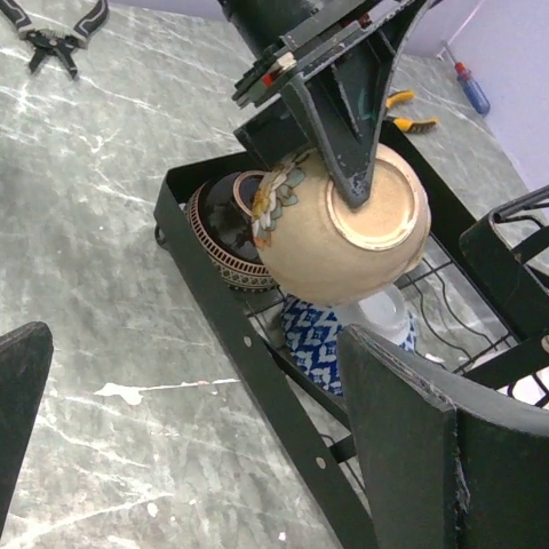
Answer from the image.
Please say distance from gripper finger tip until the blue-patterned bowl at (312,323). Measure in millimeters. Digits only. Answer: 248
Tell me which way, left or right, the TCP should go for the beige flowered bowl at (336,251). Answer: right
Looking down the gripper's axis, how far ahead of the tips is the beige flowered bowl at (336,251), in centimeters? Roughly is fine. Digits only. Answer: 11
